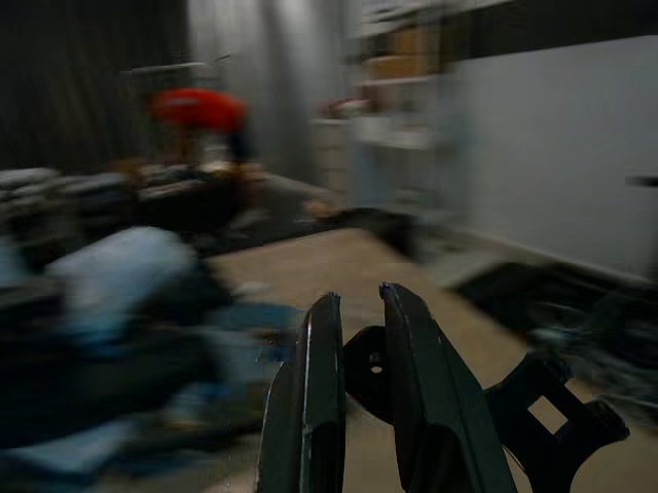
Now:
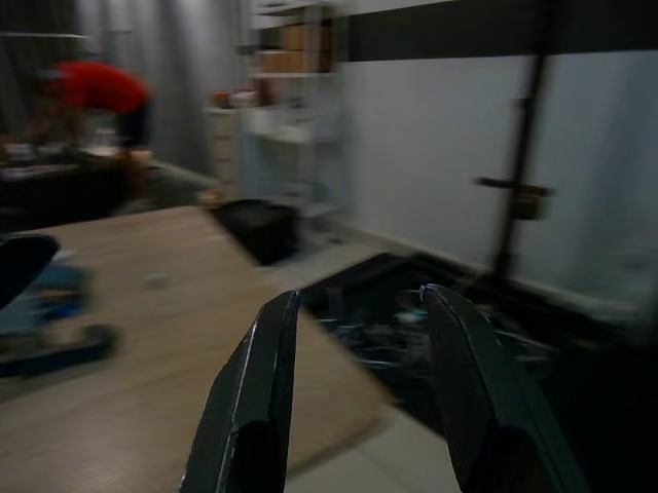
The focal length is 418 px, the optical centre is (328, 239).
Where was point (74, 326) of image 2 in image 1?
hidden
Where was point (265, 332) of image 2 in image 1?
on the gripper
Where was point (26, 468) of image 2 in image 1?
out of view
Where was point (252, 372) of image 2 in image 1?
on the gripper
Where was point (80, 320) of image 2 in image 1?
hidden
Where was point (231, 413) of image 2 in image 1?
on the gripper
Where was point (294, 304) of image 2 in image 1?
on the gripper
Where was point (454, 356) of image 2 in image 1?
on the gripper
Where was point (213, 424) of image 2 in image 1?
on the gripper
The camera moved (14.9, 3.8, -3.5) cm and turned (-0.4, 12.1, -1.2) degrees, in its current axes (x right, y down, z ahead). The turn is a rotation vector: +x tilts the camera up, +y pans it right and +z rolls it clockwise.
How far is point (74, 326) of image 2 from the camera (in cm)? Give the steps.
Match in image 1: hidden, so can't triangulate
Estimated depth ≈ 40.5 cm
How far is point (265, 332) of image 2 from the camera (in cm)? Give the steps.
Match in image 1: it moves with the camera, so can't triangulate
Estimated depth ≈ 8.6 cm
